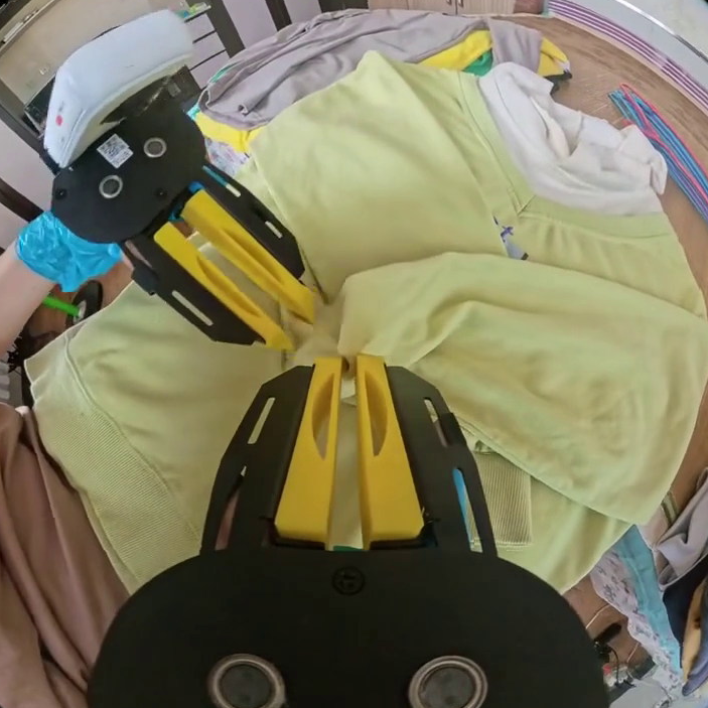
Measured from the camera, the surface at (462, 148) is two hundred seventy-eight millimetres away.
The surface at (524, 477) sits deeper in the scene than the surface at (317, 499), by one hundred thirty-two millimetres.
Taking depth into account, the surface at (317, 499) and the surface at (524, 477) are two hundred twelve millimetres apart.
Between the surface at (297, 222) and the surface at (253, 388), the distance is one hundred ninety-six millimetres.
The range from the camera to the surface at (374, 247) is two hundred eighty-three millimetres.
Relative to the camera, the surface at (297, 222) sits at a depth of three hundred five millimetres.
The range from the camera to the surface at (253, 388) is two hundred fifty-three millimetres.
